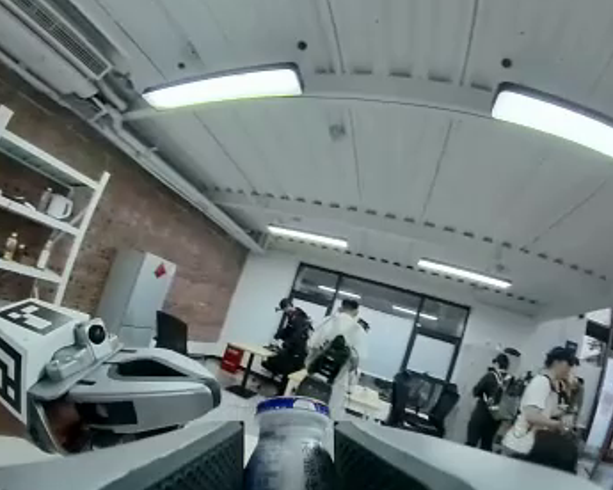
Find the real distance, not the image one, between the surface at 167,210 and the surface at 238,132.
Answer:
1.74 meters
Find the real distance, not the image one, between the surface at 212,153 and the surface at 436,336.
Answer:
4.84 meters
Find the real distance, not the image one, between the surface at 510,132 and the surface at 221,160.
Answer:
3.07 meters
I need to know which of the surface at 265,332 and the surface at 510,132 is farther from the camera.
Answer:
The surface at 265,332
